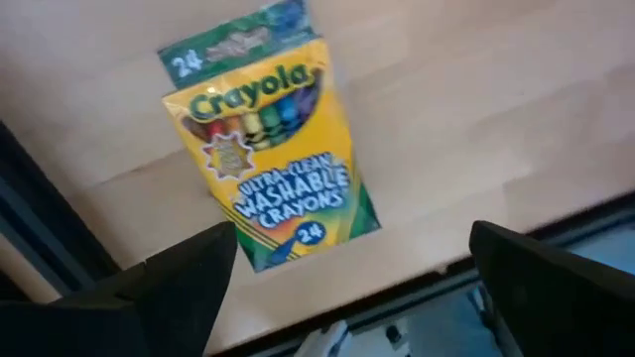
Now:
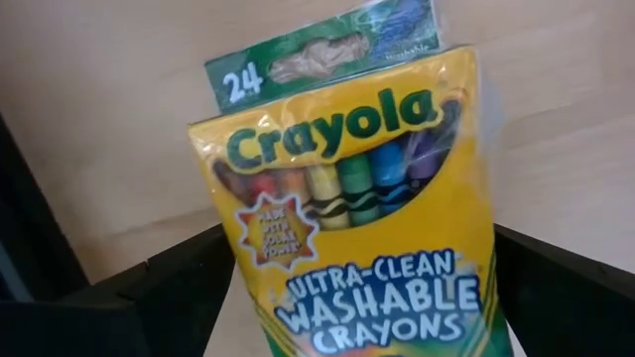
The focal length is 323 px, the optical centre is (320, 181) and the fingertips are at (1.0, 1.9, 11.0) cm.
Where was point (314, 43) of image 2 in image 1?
[233, 33]
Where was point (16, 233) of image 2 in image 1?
[24, 189]
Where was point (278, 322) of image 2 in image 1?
[236, 213]
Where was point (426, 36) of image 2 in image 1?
[303, 27]
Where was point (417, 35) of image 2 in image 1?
[297, 26]
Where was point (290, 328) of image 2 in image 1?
[244, 215]
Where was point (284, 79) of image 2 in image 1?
[217, 59]
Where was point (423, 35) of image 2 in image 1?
[301, 26]
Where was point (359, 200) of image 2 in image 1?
[274, 130]
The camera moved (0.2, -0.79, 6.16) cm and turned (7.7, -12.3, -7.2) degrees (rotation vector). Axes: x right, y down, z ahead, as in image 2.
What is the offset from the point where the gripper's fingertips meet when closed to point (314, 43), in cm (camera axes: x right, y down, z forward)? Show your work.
In image 1: (233, 33)
Lens distortion: small
Corrected for the turn = (233, 33) rotated by (-7.7, 12.3, 7.2) degrees = (322, 81)
Shift in y = 81 − 43 = 38 px
Pixels from centre = 81 − 181 = -100 px
Depth = (focal length × move down − pixels from centre × move ahead) / shift = (323 × (-0.79) − (-100) × 6.16) / 38 = (-255.17 − (-616)) / 38 = 360.83 / 38 = 9.5 cm
Right of the camera = (x − centre x) × depth / focal length = (314 − 320) × 9.5 / 323 = -0.2 cm
Down from the camera = (y − centre y) × depth / focal length = (43 − 181) × 9.5 / 323 = -4.1 cm
Offset = (right, down, depth) − fingertips = (-0.2, -4.1, 9.5) − (1.0, 1.9, 11.0) = (-1.2, -6.0, -1.5) cm
Is that point where the fingertips would close? no
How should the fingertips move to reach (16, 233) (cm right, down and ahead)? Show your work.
In image 1: (24, 189)
Lens distortion: small
Corrected for the turn = (24, 189) rotated by (-7.7, 12.3, 7.2) degrees = (130, 200)
Shift in x = 130 − 16 = 114 px
Pixels from centre = 130 − 320 = -190 px
Depth = (focal length × move right − pixels from centre × move ahead) / shift = (323 × 0.2 − (-190) × 6.16) / 114 = (64.6 − (-1170.4)) / 114 = 1235 / 114 = 10.8 cm
Right of the camera = (x − centre x) × depth / focal length = (16 − 320) × 10.8 / 323 = -10.2 cm
Down from the camera = (y − centre y) × depth / focal length = (233 − 181) × 10.8 / 323 = 1.7 cm
Offset = (right, down, depth) − fingertips = (-10.2, 1.7, 10.8) − (1.0, 1.9, 11.0) = (-11.2, -0.2, -0.2) cm
Is that point where the fingertips would close? no
